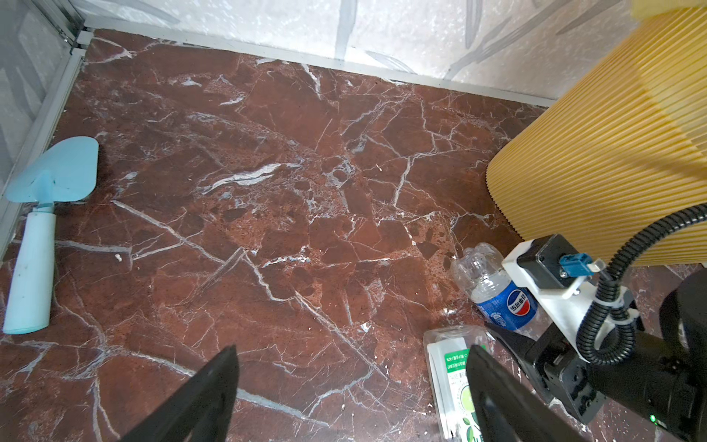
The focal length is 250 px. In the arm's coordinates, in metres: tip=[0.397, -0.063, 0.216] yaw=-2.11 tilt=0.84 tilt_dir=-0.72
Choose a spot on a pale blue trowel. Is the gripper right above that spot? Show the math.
Pale blue trowel: at (60, 177)
Spot straight below the gripper: (314, 333)
Gap right in the picture ≈ -0.268 m
Gap up in the picture ≈ 0.144 m
Picture right, in the arm's axes = (cos(yaw), sin(yaw)) = (cos(-2.11), sin(-2.11)) = (-0.513, -0.858)
Picture up, in the arm's axes = (-sin(yaw), cos(yaw)) = (0.858, -0.513)
Move = gap right × picture right + gap up × picture up = -0.268 × (-0.513, -0.858) + 0.144 × (0.858, -0.513) = (0.261, 0.156) m
Target = tip + move = (0.397, -0.063) + (0.261, 0.156) = (0.658, 0.093) m
Distance to move = √(0.261² + 0.156²) = 0.304 m
Lined up (within 0.02 m)? 0.304 ≥ 0.02, so no
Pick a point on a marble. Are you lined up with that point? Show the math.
Marble: at (283, 209)
Spot straight below the gripper: (314, 333)
Gap right in the picture ≈ -0.046 m
Gap up in the picture ≈ 0.138 m
Picture right, in the arm's axes = (cos(yaw), sin(yaw)) = (cos(-2.11), sin(-2.11)) = (-0.513, -0.858)
Picture up, in the arm's axes = (-sin(yaw), cos(yaw)) = (0.858, -0.513)
Move = gap right × picture right + gap up × picture up = -0.046 × (-0.513, -0.858) + 0.138 × (0.858, -0.513) = (0.142, -0.031) m
Target = tip + move = (0.397, -0.063) + (0.142, -0.031) = (0.539, -0.094) m
Distance to move = √(0.142² + (-0.031)²) = 0.145 m
Lined up (within 0.02 m)? 0.145 ≥ 0.02, so no
